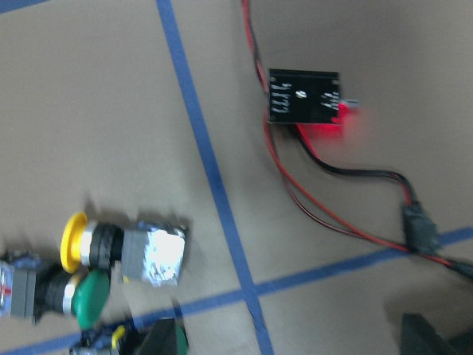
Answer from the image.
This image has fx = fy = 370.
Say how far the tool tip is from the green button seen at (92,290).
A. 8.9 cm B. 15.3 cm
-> B
